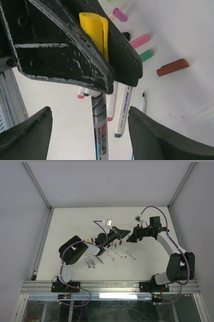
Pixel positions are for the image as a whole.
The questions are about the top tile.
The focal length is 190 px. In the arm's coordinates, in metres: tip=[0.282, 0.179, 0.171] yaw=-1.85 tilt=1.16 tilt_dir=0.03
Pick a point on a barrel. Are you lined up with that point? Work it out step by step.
Barrel: at (101, 150)
Where the gripper would land if lowered vertically: (152, 116)
Error right in the picture ~ 0.010 m (measured in the arm's xy plane; from this camera angle, the point appears left of the landing spot)
Error up in the picture ~ -0.029 m
Picture right, in the arm's axes = (cos(yaw), sin(yaw)) = (cos(-1.85), sin(-1.85)) = (-0.276, -0.961)
Picture up, in the arm's axes = (-sin(yaw), cos(yaw)) = (0.961, -0.276)
Move = error right * picture right + error up * picture up = 0.010 * (-0.276, -0.961) + (-0.029) * (0.961, -0.276) = (-0.031, -0.002) m
Target = tip + move = (0.282, 0.179) + (-0.031, -0.002) = (0.251, 0.177) m
Length of the move = sqrt((-0.031)**2 + (-0.002)**2) = 0.031 m
Lined up (within 0.02 m)? 0.031 >= 0.02, so no
